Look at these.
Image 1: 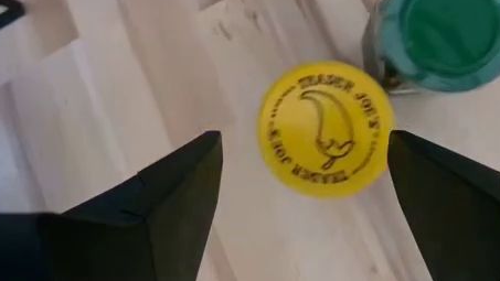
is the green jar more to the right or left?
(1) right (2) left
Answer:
(1)
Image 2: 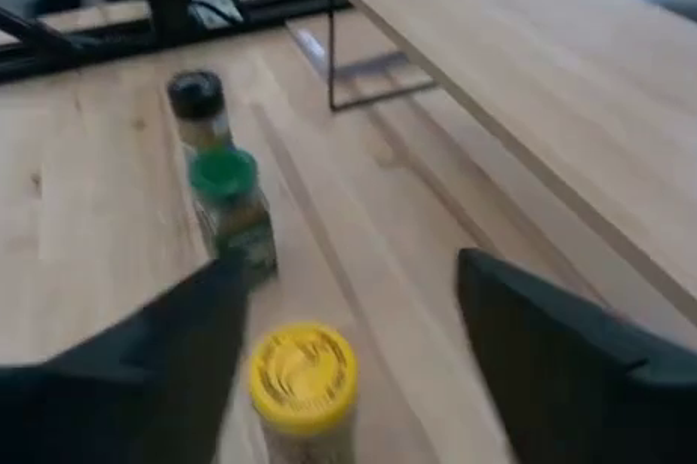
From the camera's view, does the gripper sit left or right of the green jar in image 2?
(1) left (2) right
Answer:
(2)
